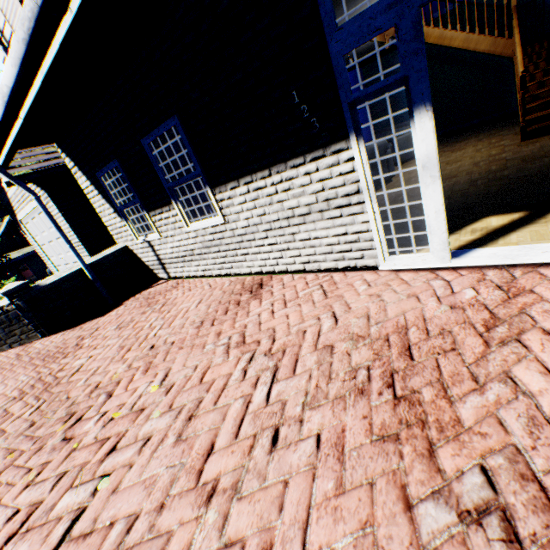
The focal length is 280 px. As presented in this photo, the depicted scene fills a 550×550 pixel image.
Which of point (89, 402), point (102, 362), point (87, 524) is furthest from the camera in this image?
point (102, 362)

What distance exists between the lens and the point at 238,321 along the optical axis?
3.53 m

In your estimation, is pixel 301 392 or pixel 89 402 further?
pixel 89 402

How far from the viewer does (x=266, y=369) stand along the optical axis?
2.54 metres

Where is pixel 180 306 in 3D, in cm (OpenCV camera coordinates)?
(-160, 53, 468)

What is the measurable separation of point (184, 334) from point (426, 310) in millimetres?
2916

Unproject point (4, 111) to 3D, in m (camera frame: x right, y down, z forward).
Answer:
(-3.36, -2.04, 3.42)

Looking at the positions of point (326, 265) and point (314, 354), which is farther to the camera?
point (326, 265)

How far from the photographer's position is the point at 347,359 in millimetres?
2318

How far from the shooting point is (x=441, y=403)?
1.73 metres

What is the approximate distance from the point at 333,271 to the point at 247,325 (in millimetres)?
1465

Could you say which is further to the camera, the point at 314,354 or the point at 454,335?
the point at 314,354

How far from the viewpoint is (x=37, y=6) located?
7.07 ft

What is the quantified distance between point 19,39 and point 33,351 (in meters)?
4.78

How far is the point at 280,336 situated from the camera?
2.93 meters

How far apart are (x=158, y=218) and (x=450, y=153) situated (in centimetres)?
736

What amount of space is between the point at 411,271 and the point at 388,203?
2.65m

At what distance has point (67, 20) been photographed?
2.42 metres

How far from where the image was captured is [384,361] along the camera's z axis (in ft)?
7.13

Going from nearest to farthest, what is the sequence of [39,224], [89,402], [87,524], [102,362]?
[87,524], [89,402], [102,362], [39,224]

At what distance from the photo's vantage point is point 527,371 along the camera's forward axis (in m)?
1.72

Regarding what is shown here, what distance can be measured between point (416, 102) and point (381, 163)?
4.41 m

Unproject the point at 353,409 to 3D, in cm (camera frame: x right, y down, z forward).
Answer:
(54, 93, 189)
